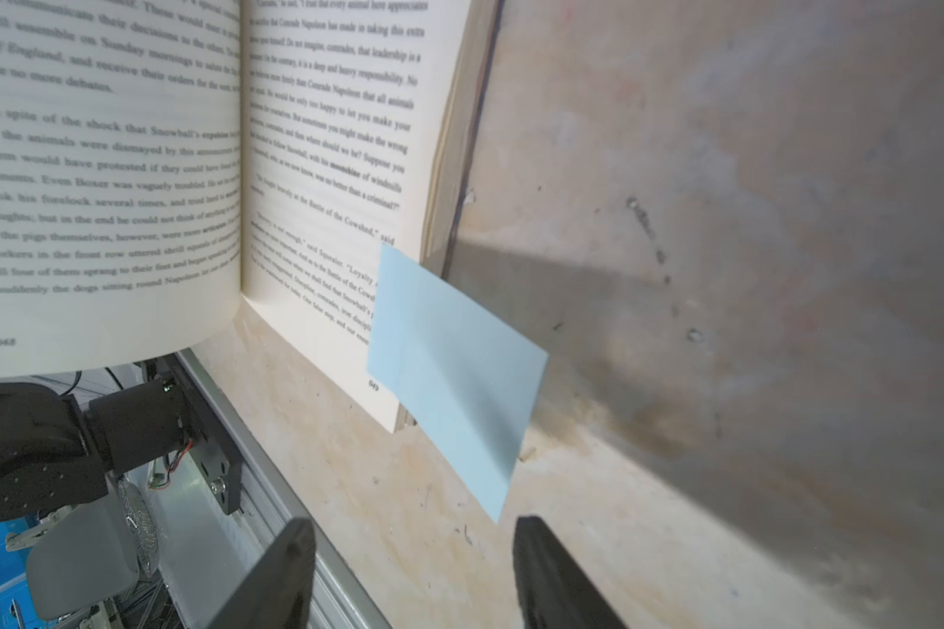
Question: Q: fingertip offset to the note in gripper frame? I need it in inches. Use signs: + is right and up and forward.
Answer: (0.4, 0.7, 1.3)

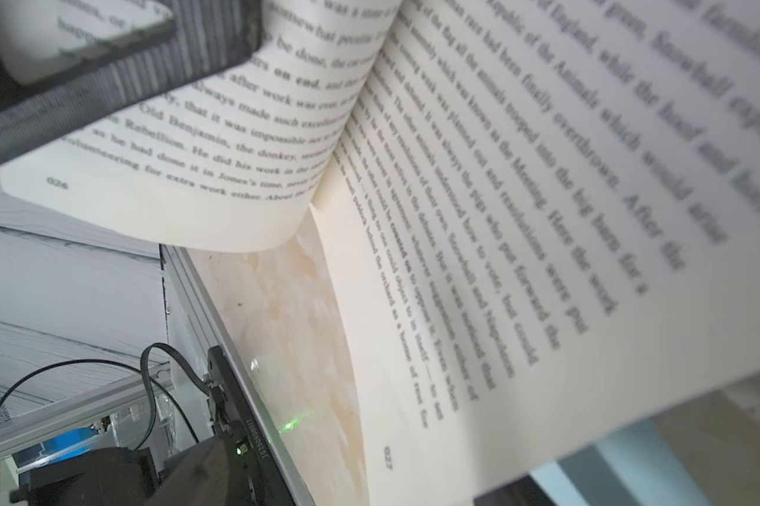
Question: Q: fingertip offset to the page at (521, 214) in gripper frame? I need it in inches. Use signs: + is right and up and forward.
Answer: (1.7, 1.7, 1.0)

